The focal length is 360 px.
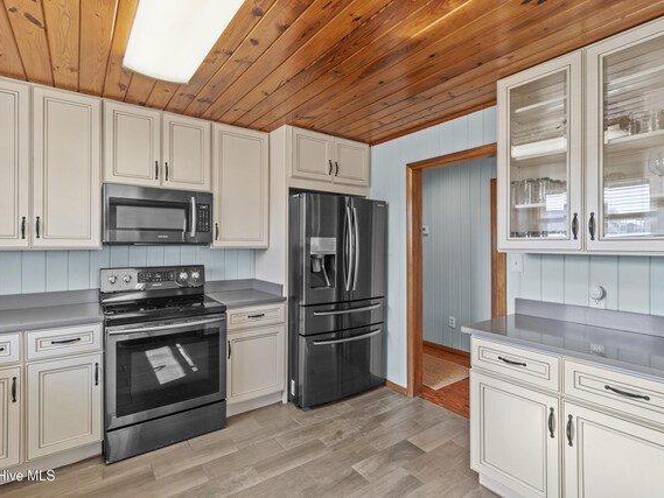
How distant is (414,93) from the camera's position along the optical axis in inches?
95.0

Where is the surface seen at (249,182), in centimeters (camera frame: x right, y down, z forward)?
(-71, -57, 307)

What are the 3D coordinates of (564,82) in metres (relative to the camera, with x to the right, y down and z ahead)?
(1.21, -0.87, 1.92)

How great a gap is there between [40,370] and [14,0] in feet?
6.02

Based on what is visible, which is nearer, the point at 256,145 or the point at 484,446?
the point at 484,446

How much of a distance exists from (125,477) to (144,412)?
0.36 meters

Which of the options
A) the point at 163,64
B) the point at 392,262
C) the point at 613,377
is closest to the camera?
the point at 613,377

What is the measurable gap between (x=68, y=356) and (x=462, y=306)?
3753mm

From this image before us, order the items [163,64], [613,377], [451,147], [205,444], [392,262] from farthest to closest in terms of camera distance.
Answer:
[392,262], [451,147], [205,444], [163,64], [613,377]

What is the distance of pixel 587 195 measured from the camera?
1825 mm

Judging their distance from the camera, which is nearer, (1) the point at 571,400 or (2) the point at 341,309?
(1) the point at 571,400

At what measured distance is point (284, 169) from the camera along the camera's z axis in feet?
9.86

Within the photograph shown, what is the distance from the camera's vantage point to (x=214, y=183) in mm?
2885

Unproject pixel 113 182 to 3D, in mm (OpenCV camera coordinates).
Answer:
(-1510, -460, 2469)

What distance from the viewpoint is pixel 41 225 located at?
224 cm

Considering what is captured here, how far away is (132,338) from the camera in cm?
224

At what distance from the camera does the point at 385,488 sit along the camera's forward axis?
2.02 meters

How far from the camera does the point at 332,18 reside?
159cm

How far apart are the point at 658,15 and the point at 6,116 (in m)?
3.41

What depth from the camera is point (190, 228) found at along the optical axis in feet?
8.92

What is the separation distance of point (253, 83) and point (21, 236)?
67.2 inches

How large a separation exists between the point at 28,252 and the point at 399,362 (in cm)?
298
